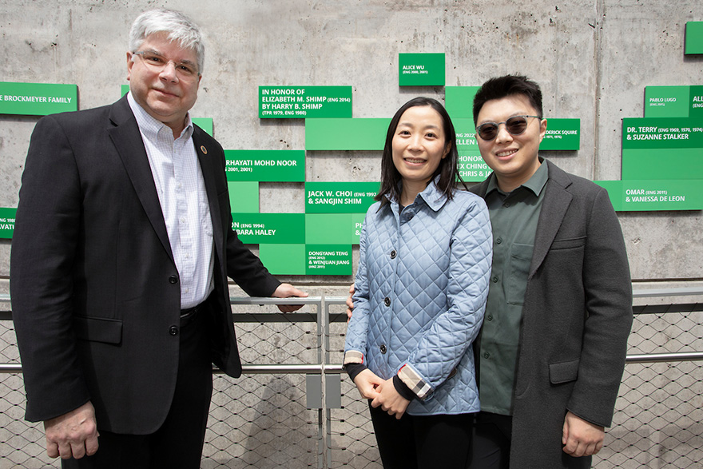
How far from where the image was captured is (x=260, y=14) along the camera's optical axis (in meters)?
2.97

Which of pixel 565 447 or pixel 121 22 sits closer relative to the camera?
pixel 565 447

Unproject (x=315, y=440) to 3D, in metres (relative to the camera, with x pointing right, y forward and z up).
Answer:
(-0.29, 3.09, -1.65)

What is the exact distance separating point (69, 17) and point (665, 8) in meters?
4.58

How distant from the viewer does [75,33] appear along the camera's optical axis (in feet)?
9.70

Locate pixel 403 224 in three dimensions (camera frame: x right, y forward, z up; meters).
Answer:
(0.18, 1.32, 0.03)

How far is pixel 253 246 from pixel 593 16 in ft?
10.5

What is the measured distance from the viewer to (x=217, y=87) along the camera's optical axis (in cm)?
302

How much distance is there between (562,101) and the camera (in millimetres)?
3045

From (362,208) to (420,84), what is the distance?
1.06 m

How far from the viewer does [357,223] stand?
3.06m

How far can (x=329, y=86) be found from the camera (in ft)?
9.80

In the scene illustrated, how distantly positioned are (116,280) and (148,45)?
0.75m

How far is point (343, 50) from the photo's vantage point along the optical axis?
2986 mm

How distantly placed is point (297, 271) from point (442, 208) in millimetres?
2000

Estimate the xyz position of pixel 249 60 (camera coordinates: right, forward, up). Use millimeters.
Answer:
(-790, 2992, 1350)

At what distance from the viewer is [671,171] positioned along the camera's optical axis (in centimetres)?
304

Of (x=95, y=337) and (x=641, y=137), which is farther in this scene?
(x=641, y=137)

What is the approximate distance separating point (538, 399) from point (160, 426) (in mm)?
1205

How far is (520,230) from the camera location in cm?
127
